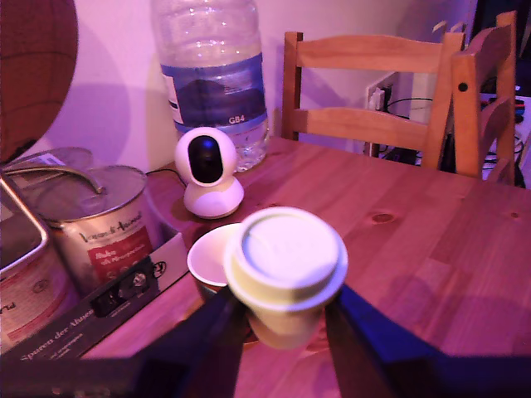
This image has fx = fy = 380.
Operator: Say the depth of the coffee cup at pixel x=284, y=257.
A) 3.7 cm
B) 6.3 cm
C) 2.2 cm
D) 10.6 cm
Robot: D) 10.6 cm
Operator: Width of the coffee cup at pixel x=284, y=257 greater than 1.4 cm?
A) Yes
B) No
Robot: A) Yes
